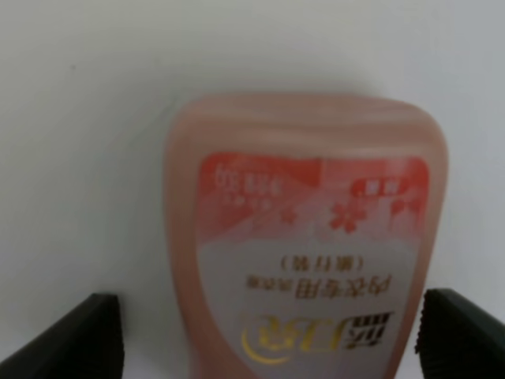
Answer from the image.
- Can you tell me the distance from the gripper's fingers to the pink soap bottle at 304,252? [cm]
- Roughly 4.4 cm.
